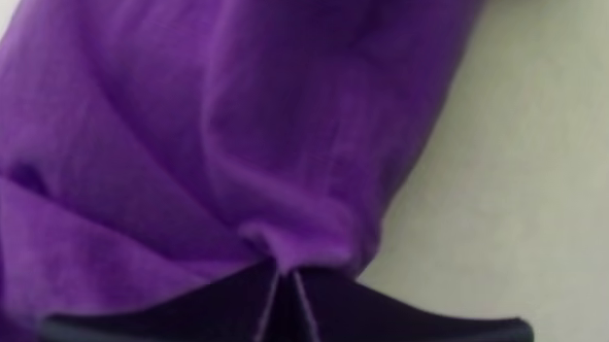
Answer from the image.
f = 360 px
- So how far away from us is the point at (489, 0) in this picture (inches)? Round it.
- 6 in
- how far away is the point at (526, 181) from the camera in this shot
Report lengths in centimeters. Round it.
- 16 cm
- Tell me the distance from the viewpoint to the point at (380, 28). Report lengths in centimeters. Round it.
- 12 cm
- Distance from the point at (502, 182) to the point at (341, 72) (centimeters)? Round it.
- 10 cm
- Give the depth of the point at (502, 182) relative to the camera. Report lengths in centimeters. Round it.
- 16 cm
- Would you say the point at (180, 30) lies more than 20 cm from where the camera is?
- no
